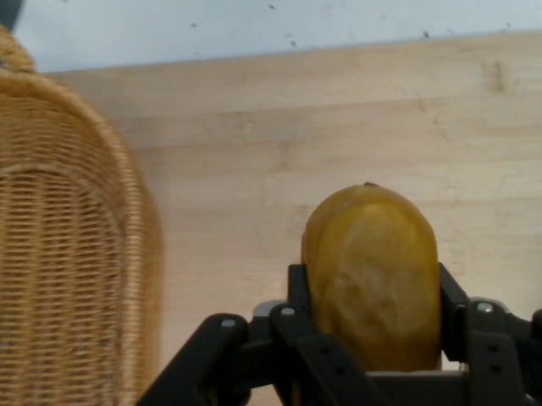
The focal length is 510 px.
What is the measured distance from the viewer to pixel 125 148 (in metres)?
0.299

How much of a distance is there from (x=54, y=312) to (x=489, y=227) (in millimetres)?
287

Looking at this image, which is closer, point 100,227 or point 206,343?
point 206,343

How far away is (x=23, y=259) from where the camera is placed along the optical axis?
364 millimetres

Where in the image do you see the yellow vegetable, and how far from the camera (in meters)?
(373, 276), 0.148 meters

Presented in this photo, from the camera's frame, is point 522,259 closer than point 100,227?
Yes

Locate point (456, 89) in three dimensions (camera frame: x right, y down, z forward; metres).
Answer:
(0.124, -0.077, 0.348)

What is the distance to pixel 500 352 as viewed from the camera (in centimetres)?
10.9

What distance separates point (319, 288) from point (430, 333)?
0.110ft

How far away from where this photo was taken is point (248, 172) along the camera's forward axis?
36.2cm

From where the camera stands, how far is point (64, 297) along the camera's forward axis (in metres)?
0.350

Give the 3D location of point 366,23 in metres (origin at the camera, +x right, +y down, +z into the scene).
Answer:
(0.072, -0.136, 0.392)

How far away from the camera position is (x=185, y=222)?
1.182 feet

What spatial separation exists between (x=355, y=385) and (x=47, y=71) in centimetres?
42.5

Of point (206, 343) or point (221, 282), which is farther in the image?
point (221, 282)

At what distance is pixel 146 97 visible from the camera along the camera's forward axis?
0.396m

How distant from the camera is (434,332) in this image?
0.147m

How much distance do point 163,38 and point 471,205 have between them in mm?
275
